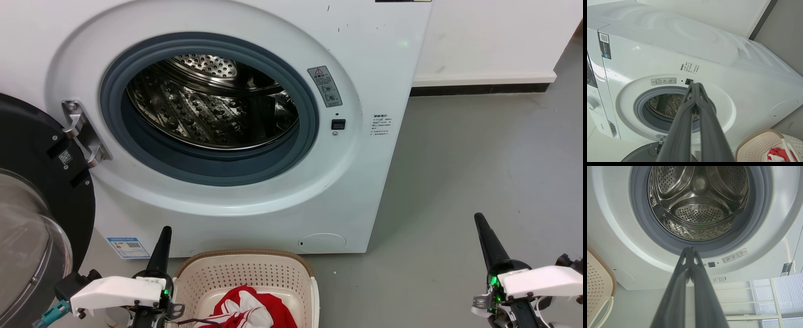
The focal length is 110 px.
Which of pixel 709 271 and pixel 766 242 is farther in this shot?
pixel 709 271

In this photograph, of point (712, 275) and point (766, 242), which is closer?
point (766, 242)

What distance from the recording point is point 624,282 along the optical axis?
48.8 cm

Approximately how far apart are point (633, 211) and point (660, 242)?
4.53 inches

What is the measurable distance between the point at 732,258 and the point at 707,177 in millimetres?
441

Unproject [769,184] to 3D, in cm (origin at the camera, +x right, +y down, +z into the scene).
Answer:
(16.2, -13.6, 23.4)

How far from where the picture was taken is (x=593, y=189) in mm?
242

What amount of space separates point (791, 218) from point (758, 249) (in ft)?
0.381

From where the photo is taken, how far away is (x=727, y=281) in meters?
0.418

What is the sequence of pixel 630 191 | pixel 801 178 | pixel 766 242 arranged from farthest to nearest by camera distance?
pixel 766 242, pixel 630 191, pixel 801 178

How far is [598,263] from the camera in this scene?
337 mm

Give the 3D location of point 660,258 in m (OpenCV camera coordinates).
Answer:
(-0.125, 0.040, 0.396)

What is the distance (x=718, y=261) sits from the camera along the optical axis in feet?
1.267

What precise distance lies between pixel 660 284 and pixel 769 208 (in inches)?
18.10

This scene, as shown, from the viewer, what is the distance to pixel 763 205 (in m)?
0.260

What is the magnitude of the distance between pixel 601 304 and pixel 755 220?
0.518 meters

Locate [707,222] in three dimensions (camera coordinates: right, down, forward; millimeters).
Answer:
(82, -160, 731)

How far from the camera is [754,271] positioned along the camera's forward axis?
0.375 m

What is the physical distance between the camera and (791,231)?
27.7 cm

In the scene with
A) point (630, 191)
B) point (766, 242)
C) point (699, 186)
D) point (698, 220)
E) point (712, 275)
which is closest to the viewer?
point (630, 191)

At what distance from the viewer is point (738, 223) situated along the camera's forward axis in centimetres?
34.0

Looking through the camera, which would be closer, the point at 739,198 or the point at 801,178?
the point at 801,178

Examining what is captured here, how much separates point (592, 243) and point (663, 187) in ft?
1.465
